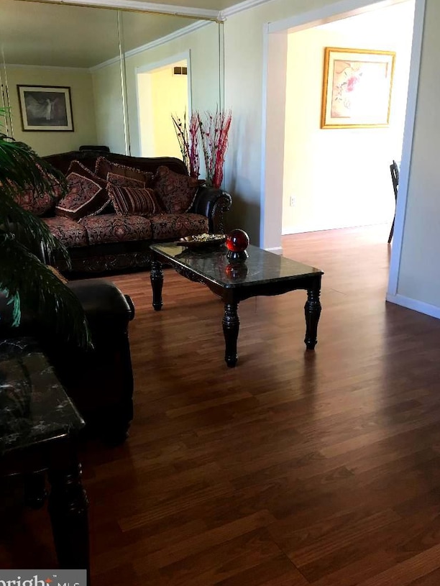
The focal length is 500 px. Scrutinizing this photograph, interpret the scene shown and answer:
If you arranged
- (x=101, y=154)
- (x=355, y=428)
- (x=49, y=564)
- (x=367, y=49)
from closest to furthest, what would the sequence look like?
1. (x=49, y=564)
2. (x=355, y=428)
3. (x=101, y=154)
4. (x=367, y=49)

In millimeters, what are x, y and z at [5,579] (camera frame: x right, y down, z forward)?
(-620, 826, 1445)

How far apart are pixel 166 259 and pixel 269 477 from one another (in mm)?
1870

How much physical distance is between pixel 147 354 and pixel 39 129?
136 inches

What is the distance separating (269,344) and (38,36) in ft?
13.6

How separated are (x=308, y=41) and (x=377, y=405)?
5.01m

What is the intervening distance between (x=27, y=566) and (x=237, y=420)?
106cm

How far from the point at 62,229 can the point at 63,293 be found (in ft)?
10.9

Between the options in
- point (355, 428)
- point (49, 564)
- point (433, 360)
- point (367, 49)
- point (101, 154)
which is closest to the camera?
point (49, 564)

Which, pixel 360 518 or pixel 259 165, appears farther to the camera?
pixel 259 165

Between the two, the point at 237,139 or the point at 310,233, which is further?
the point at 310,233

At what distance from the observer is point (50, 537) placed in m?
1.61

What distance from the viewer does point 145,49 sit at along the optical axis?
5.65m

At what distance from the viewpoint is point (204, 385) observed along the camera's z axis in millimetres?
2621

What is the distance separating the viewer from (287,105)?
610cm

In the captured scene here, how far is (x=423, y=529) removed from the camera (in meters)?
1.65

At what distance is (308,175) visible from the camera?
650 centimetres

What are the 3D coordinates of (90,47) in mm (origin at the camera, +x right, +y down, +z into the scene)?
(-1379, -2618, 5375)

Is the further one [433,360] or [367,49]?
[367,49]

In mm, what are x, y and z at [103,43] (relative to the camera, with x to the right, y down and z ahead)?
(-1243, -2653, 5352)

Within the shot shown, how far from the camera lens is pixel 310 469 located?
6.41ft

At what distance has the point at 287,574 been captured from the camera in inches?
58.3

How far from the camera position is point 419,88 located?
341 centimetres
